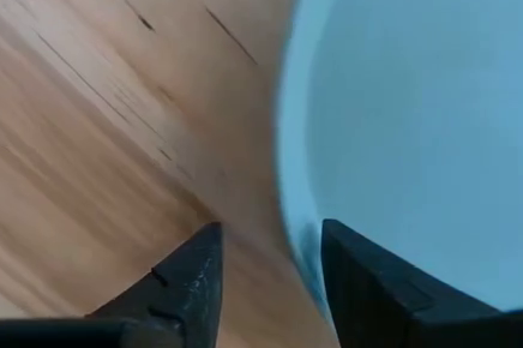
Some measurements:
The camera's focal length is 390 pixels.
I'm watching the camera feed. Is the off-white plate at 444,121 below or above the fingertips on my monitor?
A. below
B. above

B

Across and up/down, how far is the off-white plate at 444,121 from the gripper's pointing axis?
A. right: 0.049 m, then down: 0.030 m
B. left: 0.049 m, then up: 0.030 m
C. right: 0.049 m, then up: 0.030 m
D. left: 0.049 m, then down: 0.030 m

C

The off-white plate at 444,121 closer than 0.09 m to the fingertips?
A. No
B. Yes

B

